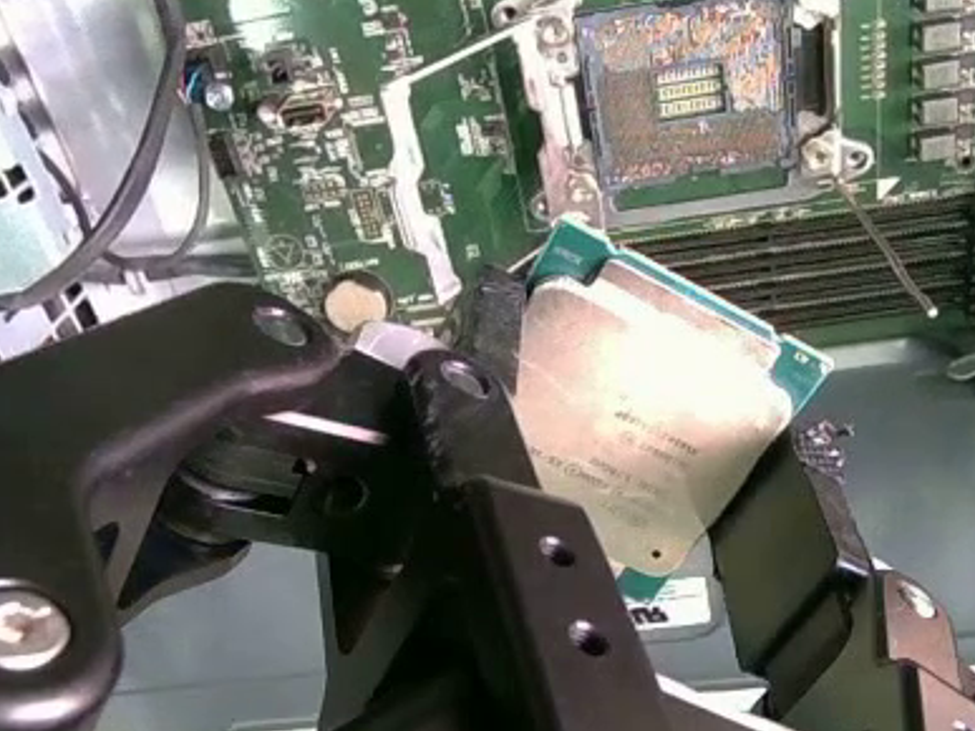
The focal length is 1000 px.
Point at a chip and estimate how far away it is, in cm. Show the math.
Location: (689, 79)
Endpoints: (588, 103), (792, 73)
Size in pixels = √((792 − 588)² + (103 − 73)²) = 206 px
Real size ≈ 5.8 cm
Depth = focal length × real size / size in pixels = 1000 × 5.8 / 206 = 28.2 cm
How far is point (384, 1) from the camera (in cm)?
27.3
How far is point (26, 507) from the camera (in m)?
0.071
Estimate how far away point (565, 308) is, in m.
0.139
